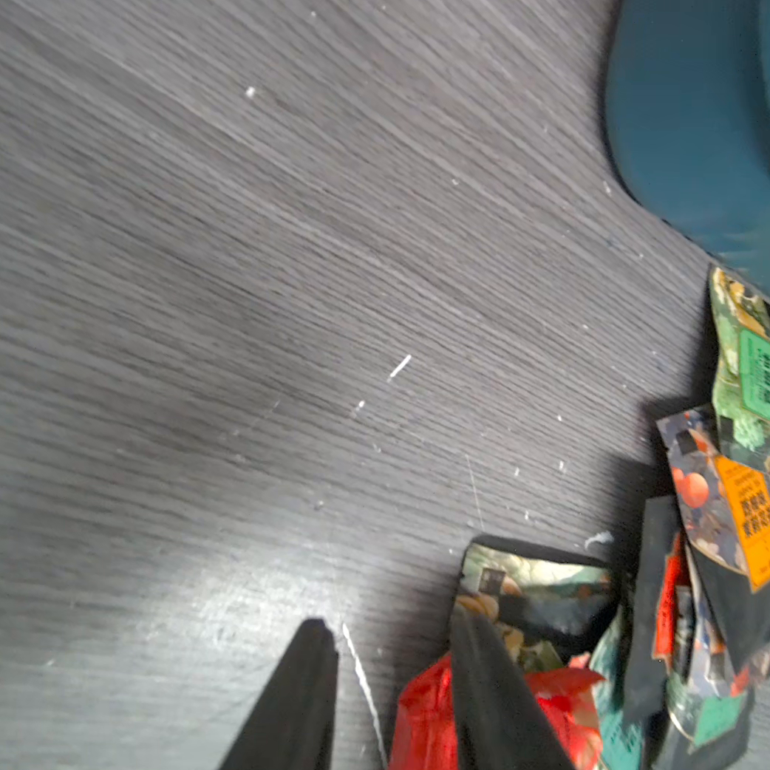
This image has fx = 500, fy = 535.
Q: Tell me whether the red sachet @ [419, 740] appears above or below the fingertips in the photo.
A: below
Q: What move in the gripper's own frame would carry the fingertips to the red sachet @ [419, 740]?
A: 1.1 cm to the right, 6.1 cm down and 1.8 cm forward
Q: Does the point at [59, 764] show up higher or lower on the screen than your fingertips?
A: lower
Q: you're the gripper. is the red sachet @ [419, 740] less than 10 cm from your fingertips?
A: yes
